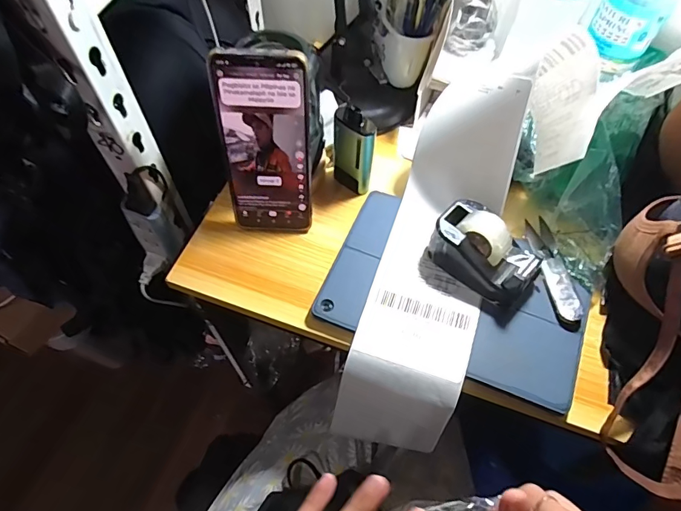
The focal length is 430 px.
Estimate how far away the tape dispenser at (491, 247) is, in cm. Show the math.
Edges: (438, 218), (529, 286)
Physical span parallel to the image plane: about 10.6 cm
Span in pixels = sqrt((529 - 438)^2 + (286 - 218)^2) = 114 px
Distance = focal length * physical span / span in pixels = 430 * 10.6 / 114 = 40.0 cm
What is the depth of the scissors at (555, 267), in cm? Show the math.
Edges: (538, 218), (580, 327)
Physical span parallel to the image plane: about 11.4 cm
Span in pixels = sqrt((580 - 538)^2 + (327 - 218)^2) = 117 px
Distance = focal length * physical span / span in pixels = 430 * 11.4 / 117 = 41.9 cm
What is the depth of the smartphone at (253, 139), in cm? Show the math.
Edges: (258, 48), (261, 229)
Physical span parallel to the image plane: about 16.3 cm
Span in pixels = sqrt((261 - 258)^2 + (229 - 48)^2) = 181 px
Distance = focal length * physical span / span in pixels = 430 * 16.3 / 181 = 38.7 cm
